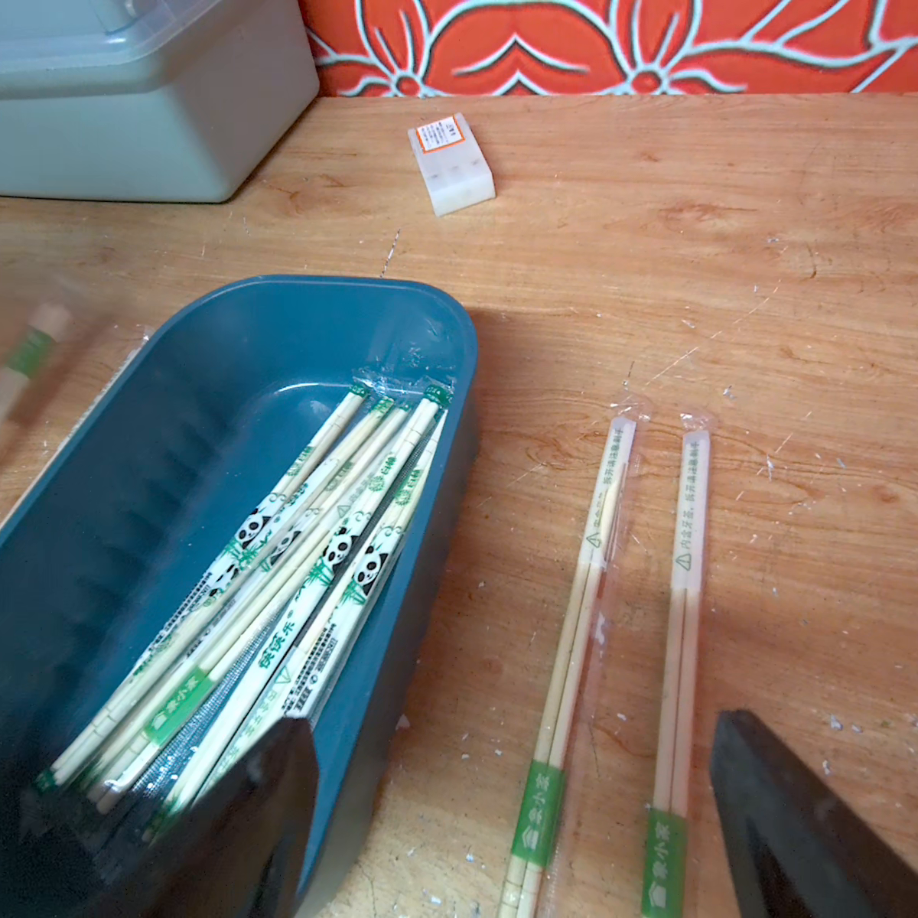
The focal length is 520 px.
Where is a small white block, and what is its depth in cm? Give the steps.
Location: (444, 144)
Endpoints: (422, 174), (481, 153)
Span in pixels = √((481 - 422)² + (174 - 153)²) = 63 px
Real span ≈ 4.7 cm
Distance = focal length × real span / span in pixels = 520 × 4.7 / 63 = 38.8 cm
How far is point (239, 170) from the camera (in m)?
0.433
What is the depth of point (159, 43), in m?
0.342
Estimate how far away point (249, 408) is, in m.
0.293
